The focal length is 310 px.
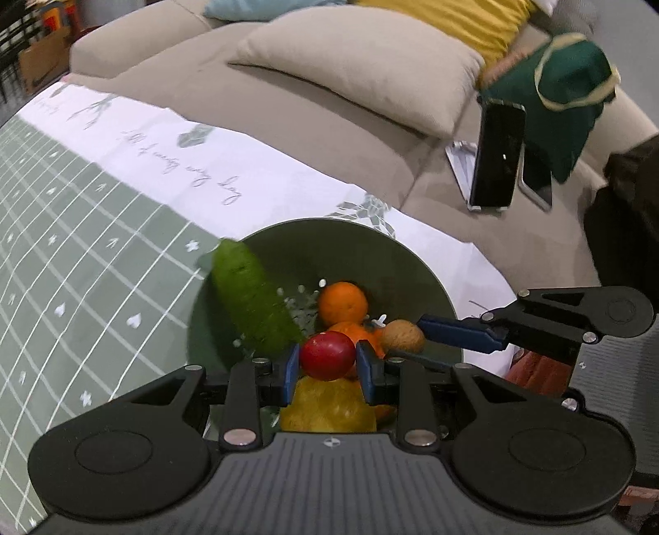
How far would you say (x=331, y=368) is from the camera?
0.137 m

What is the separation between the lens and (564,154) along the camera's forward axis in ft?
1.498

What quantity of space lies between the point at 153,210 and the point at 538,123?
668 millimetres

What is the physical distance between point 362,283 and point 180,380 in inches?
8.37

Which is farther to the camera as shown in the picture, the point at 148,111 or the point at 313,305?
the point at 148,111

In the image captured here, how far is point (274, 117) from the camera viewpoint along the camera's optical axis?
42.2cm

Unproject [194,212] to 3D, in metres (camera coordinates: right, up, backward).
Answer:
(-0.156, 0.070, -0.321)

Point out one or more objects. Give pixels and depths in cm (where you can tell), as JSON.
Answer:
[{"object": "stand", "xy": [464, 163], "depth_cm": 43.1}, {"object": "yellow lemon", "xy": [328, 405], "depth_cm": 17.4}, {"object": "green cloth", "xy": [573, 82]}, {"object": "brown fruit", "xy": [402, 336], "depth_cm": 17.0}, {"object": "green bowl", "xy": [350, 233], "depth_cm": 25.1}, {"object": "beige cushion", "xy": [363, 62], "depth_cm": 40.5}]

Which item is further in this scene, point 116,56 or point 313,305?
point 116,56

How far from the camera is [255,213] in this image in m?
0.336

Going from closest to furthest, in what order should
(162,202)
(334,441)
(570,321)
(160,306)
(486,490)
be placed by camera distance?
(486,490) → (334,441) → (570,321) → (160,306) → (162,202)

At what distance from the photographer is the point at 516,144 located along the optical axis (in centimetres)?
34.0

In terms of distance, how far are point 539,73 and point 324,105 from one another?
41.7 cm

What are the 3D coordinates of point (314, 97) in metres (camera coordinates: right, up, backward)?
(-0.028, 0.300, -0.458)

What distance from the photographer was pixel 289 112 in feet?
1.420

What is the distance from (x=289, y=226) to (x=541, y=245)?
39.6 cm

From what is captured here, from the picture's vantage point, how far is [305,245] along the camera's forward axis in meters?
0.260

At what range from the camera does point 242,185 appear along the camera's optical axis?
1.151 ft
